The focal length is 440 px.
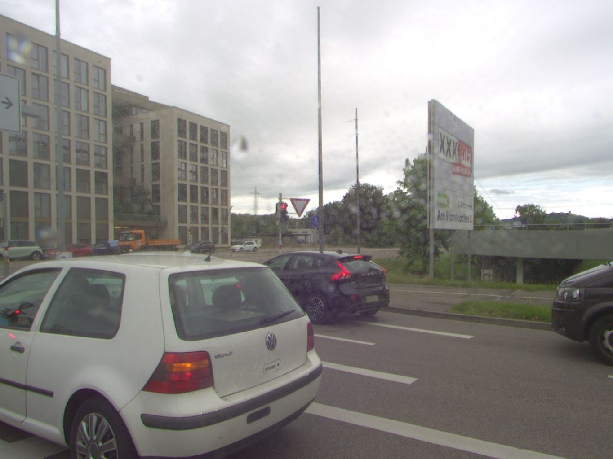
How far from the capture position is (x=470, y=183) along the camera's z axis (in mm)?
18507

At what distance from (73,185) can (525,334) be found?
205ft

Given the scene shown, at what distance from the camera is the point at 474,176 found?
745 inches

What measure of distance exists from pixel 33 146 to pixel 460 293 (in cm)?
5789

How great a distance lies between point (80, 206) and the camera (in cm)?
6004

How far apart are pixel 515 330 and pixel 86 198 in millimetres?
63085

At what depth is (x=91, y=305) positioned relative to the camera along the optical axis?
3124 mm

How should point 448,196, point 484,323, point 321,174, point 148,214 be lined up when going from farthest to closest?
1. point 148,214
2. point 321,174
3. point 448,196
4. point 484,323

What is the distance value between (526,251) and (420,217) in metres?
9.03

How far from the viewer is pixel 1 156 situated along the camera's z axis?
51.8 m

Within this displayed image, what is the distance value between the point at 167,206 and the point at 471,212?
213 ft

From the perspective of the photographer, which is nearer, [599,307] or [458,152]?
[599,307]

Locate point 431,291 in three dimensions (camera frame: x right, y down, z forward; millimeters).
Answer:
(3716, 1770, 12930)

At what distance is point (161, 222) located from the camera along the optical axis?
74.2m

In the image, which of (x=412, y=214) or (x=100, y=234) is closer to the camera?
(x=412, y=214)

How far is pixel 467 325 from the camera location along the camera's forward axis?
864 centimetres

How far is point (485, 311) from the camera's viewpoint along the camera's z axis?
9.41 m

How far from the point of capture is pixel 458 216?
17077 millimetres

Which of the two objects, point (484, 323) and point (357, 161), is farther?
point (357, 161)

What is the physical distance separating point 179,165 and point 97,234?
19.0m

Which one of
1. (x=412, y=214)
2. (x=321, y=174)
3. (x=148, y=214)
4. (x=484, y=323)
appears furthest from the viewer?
(x=148, y=214)

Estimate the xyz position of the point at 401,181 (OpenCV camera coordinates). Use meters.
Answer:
(7.16, -3.45, 33.16)

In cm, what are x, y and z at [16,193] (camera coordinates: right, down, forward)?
(-3440, -408, 5350)
